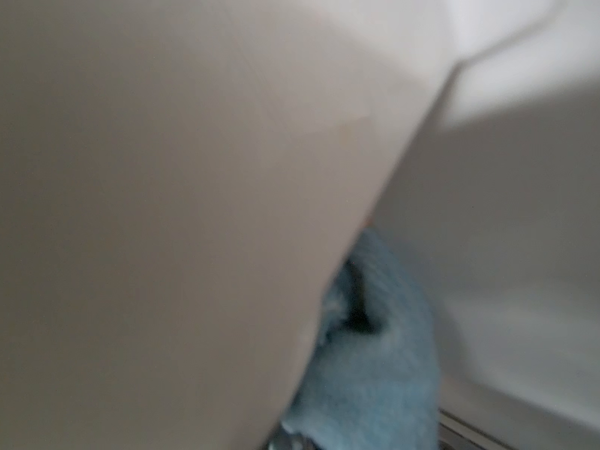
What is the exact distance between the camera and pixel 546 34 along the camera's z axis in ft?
0.164

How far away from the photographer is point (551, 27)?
4.9 cm

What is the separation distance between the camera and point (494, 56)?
55mm

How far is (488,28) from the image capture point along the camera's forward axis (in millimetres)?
54

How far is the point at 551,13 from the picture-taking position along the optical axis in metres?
0.049
